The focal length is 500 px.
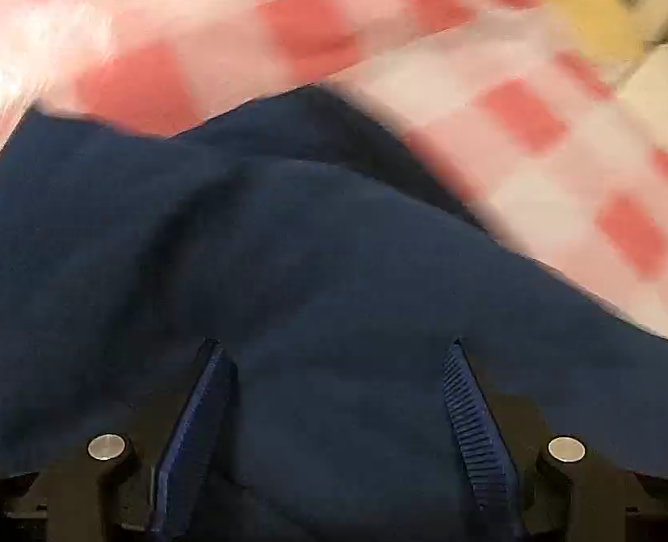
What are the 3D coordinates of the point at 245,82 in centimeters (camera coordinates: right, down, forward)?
(-4.8, -10.1, 25.3)

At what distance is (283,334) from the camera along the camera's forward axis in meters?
0.133

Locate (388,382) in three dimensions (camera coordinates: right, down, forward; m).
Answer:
(0.014, 0.030, 0.129)

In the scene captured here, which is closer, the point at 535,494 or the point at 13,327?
the point at 535,494

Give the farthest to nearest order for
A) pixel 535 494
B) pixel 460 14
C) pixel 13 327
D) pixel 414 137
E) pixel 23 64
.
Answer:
pixel 460 14 > pixel 414 137 > pixel 23 64 > pixel 13 327 > pixel 535 494

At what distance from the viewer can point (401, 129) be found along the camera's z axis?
28.1 centimetres

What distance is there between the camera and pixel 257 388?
126 mm

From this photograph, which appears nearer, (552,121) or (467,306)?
(467,306)

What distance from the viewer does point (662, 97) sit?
0.663 meters

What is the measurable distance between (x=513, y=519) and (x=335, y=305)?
7.8 cm

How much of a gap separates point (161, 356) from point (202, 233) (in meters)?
0.036

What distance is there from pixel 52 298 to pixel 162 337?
0.033m

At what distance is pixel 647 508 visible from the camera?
66mm

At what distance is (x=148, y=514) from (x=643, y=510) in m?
0.080

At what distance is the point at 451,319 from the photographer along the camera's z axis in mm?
138

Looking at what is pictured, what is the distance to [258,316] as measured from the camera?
0.437 ft

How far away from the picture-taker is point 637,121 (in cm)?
34.7

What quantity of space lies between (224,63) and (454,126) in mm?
144

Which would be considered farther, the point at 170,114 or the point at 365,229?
the point at 170,114

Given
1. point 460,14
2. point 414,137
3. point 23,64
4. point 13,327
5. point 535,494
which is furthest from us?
point 460,14

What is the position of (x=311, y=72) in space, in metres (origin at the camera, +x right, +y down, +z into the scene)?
(-0.013, -0.115, 0.273)

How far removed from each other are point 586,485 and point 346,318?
7.9 cm

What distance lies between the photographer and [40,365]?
0.114 metres
